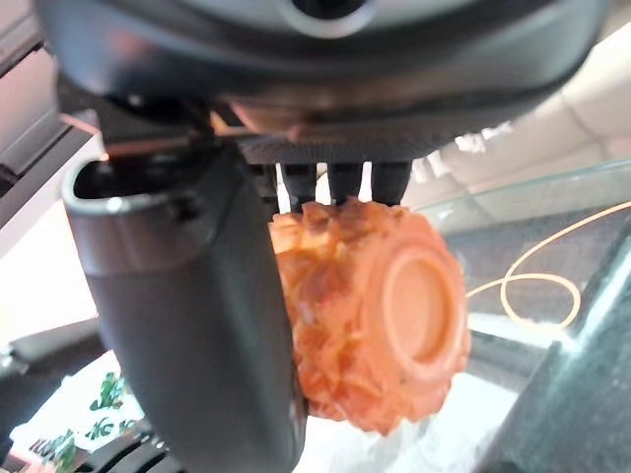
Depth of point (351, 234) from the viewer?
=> 9.1 centimetres, roughly.
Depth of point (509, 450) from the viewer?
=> 20.6 centimetres, roughly.
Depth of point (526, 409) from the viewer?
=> 21.6 centimetres, roughly.
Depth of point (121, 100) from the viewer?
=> 4.7 centimetres, roughly.
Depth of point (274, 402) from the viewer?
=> 6.9 centimetres, roughly.
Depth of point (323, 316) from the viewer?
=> 8.2 centimetres, roughly.
